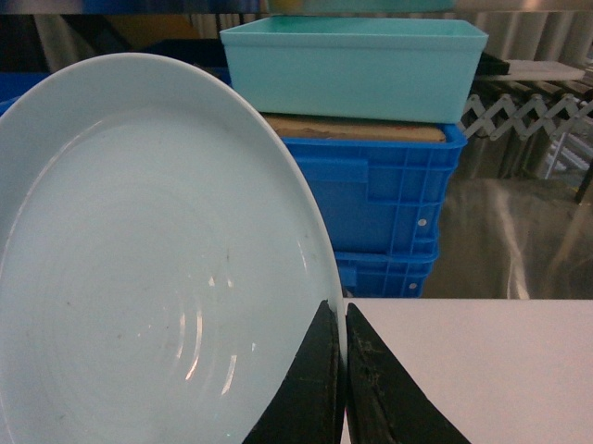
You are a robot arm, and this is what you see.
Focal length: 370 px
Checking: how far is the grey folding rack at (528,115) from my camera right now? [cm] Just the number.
123.0
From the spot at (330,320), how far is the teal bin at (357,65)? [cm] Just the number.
43.4
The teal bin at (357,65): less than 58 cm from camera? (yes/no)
Yes
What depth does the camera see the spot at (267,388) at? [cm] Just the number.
10.8
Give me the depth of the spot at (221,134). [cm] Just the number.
12.0
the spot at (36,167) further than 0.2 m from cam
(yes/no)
No
